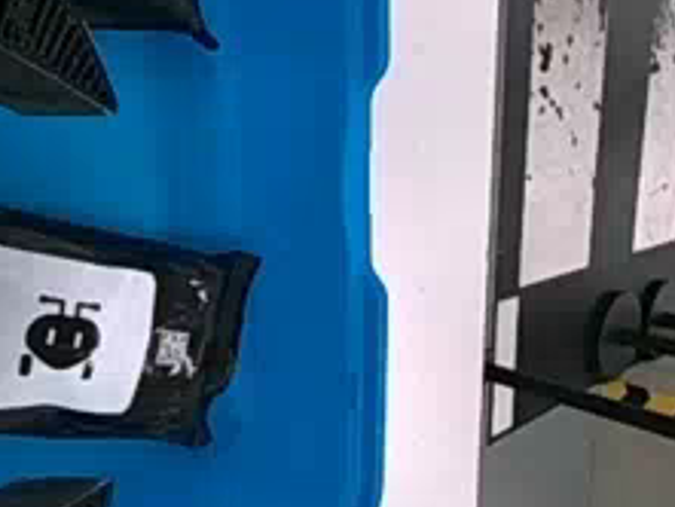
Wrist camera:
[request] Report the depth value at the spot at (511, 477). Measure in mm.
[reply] 2010 mm.
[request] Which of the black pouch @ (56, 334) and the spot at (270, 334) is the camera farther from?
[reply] The spot at (270, 334).
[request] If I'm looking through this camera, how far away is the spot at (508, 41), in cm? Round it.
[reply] 169 cm.
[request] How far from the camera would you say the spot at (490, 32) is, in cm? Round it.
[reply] 42 cm.
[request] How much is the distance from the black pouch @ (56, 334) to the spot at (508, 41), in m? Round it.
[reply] 1.65 m.
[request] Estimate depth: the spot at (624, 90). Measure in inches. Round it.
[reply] 84 in.
